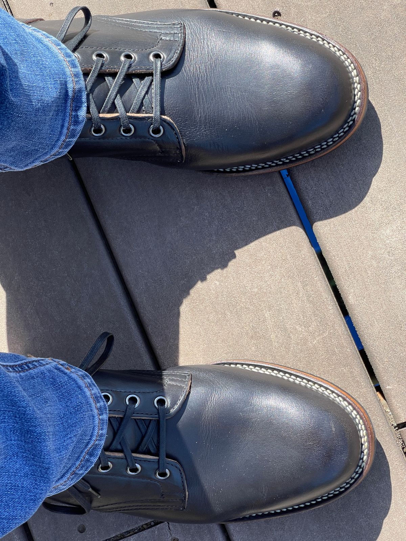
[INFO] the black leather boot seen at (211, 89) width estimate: 108 mm
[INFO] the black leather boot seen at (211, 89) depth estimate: 453 mm
